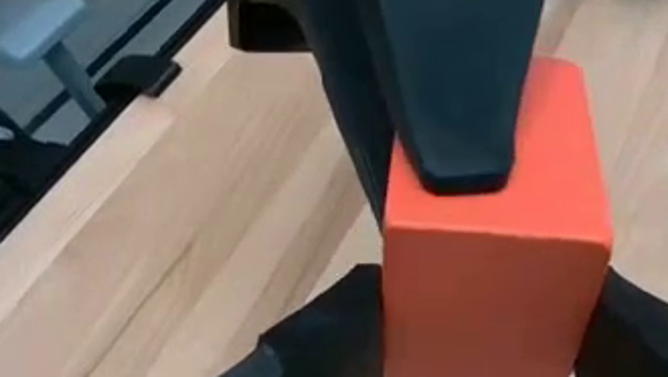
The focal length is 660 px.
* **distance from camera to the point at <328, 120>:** 0.325 m.
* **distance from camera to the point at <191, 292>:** 0.287 m.
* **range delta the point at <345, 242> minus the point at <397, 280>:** 0.181 m.
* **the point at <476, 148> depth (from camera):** 0.088 m.
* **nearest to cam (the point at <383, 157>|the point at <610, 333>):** The point at <610, 333>.
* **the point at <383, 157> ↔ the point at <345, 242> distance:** 0.167 m.
